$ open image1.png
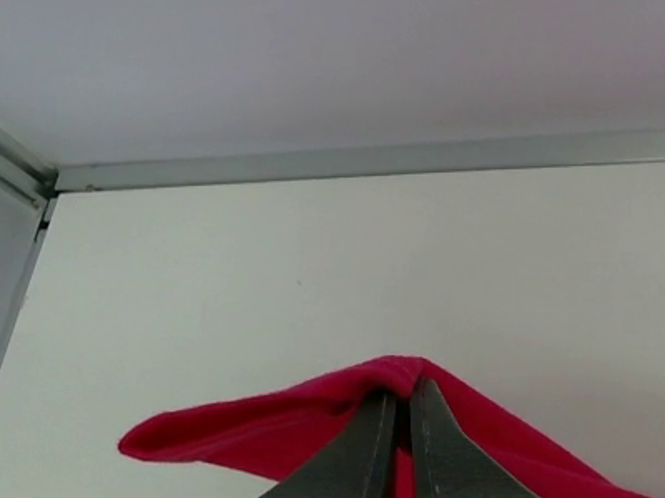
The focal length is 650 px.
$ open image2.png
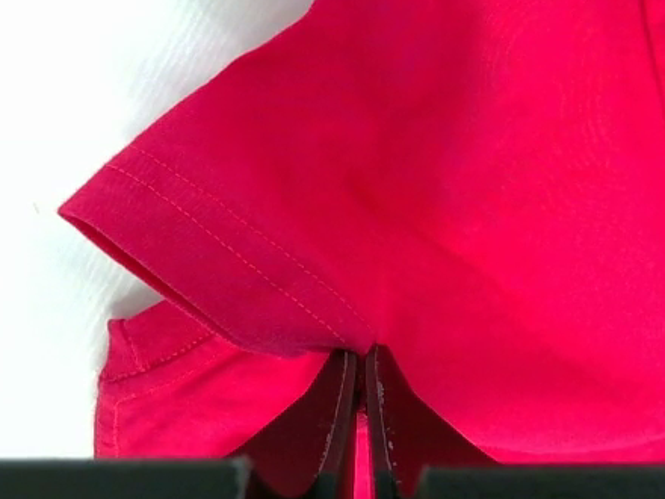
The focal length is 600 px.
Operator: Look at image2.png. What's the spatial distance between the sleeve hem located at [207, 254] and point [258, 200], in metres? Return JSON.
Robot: {"result_m": 0.019}
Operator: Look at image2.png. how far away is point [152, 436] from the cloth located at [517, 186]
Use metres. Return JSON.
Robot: {"result_m": 0.146}
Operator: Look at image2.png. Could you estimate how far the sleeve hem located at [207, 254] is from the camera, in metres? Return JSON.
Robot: {"result_m": 0.143}
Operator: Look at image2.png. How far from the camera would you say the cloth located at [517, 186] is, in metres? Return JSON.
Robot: {"result_m": 0.164}
